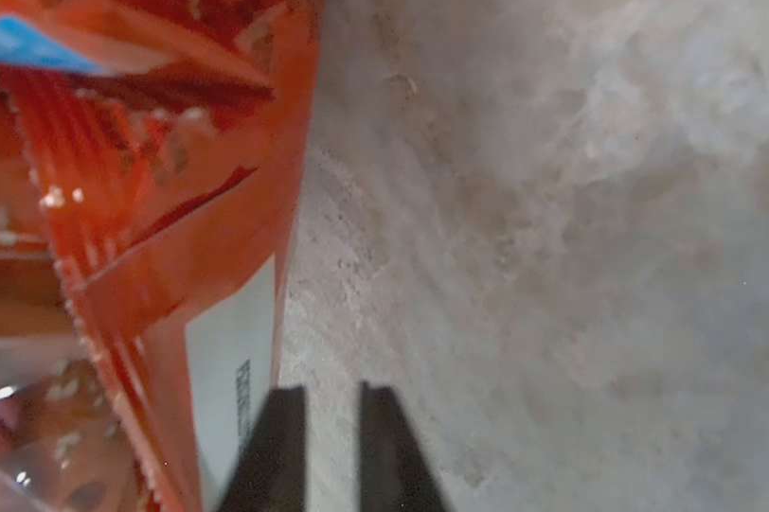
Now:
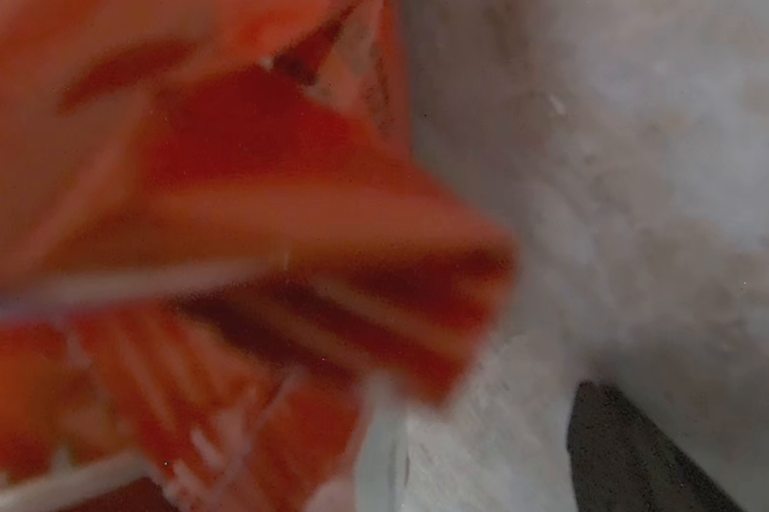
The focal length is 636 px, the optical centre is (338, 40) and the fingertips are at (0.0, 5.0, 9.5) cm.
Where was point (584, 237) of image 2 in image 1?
[426, 182]
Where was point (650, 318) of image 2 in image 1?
[462, 242]
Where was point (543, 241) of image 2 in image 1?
[401, 186]
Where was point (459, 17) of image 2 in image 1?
[357, 18]
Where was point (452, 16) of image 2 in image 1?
[352, 17]
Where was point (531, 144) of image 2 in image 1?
[397, 113]
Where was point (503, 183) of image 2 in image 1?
[380, 142]
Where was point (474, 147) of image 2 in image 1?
[362, 113]
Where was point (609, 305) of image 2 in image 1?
[440, 234]
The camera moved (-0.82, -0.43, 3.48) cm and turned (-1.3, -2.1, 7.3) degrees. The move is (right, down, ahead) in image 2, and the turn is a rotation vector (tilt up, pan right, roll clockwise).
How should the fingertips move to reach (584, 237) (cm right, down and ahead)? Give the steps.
In image 1: (426, 182)
Lens distortion: small
Corrected for the turn = (426, 182) rotated by (1.3, 2.1, -7.3) degrees = (466, 154)
Disparity in x = 466 − 584 = -118 px
Pixels from centre = 466 − 338 = 128 px
Depth = (focal length × move right − pixels from centre × move ahead) / disparity = (636 × (-0.82) − 128 × 3.48) / (-118) = (-521.52 − 445.44) / (-118) = -966.96 / (-118) = 8.2 cm
Right of the camera = (x − centre x) × depth / focal length = (584 − 338) × 8.2 / 636 = 3.2 cm
Down from the camera = (y − centre y) × depth / focal length = (237 − 40) × 8.2 / 636 = 2.5 cm
Offset = (right, down, depth) − fingertips = (3.2, 2.5, 8.2) − (0.0, 5.0, 9.5) = (3.2, -2.5, -1.3) cm
Between the fingers? no
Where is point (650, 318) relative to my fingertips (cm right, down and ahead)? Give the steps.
In image 1: (462, 242)
Lens distortion: small
Corrected for the turn = (462, 242) rotated by (1.3, 2.1, -7.3) degrees = (509, 209)
Disparity in x = 509 − 650 = -141 px
Pixels from centre = 509 − 338 = 171 px
Depth = (focal length × move right − pixels from centre × move ahead) / disparity = (636 × (-0.82) − 171 × 3.48) / (-141) = (-521.52 − 595.08) / (-141) = -1116.6 / (-141) = 7.9 cm
Right of the camera ≈ 3.9 cm
Down from the camera ≈ 3.3 cm
Offset = (right, down, depth) − fingertips = (3.9, 3.3, 7.9) − (0.0, 5.0, 9.5) = (3.9, -1.7, -1.6) cm
Between the fingers? no
